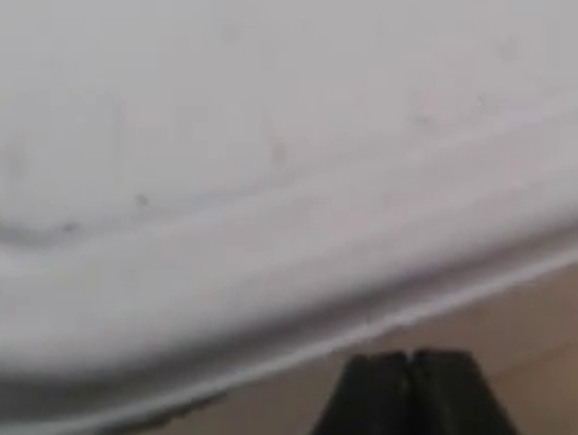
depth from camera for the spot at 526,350 0.161 metres.
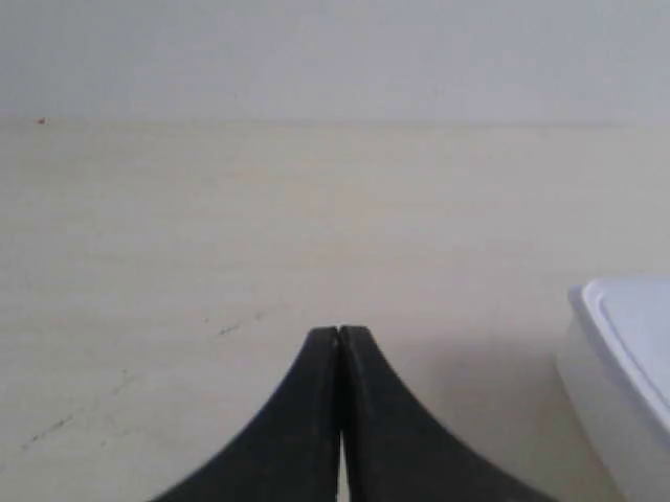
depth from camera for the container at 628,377 0.274 metres.
